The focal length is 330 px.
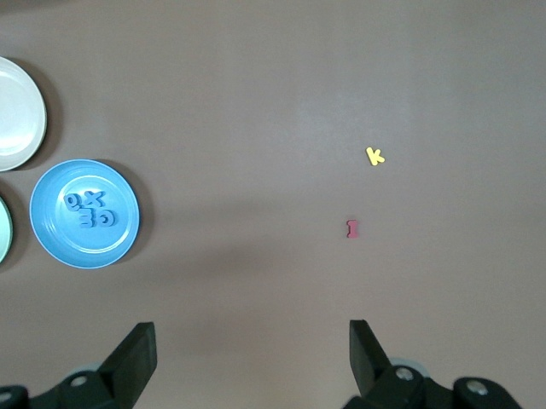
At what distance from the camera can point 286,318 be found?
62.5 cm

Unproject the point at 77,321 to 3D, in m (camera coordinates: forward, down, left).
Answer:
(0.638, 0.226, 0.386)

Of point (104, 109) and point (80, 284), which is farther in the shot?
point (80, 284)

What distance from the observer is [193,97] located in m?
0.581

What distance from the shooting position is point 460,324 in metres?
0.616

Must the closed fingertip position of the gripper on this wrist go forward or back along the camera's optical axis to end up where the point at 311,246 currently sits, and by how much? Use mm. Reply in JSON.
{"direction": "forward", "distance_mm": 443}

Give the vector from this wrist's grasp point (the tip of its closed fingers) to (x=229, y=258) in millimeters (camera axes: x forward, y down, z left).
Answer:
(450, 38, 73)

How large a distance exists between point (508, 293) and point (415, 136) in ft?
1.118

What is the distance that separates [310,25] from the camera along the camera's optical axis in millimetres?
560

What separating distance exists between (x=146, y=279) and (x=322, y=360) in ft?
1.213

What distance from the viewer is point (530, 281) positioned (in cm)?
60.3

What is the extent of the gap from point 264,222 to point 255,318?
0.607 ft

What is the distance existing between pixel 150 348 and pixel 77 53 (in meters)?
0.621

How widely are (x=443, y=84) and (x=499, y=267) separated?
1.142ft

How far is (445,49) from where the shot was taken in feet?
1.833

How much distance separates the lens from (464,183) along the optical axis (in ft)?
1.919

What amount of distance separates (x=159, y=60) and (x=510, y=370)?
0.868 meters

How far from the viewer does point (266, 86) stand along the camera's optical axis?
1.886ft

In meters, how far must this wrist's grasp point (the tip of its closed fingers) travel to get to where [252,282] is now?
0.463

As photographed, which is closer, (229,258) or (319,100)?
(319,100)

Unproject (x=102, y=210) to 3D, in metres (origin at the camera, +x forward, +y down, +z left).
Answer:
(0.603, 0.009, 0.316)

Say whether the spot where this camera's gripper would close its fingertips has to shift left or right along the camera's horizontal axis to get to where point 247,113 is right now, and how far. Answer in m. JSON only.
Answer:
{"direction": "left", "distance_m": 0.037}

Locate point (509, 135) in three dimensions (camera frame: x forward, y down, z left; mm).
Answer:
(573, -123, -411)

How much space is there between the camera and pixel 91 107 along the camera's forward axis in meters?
0.588
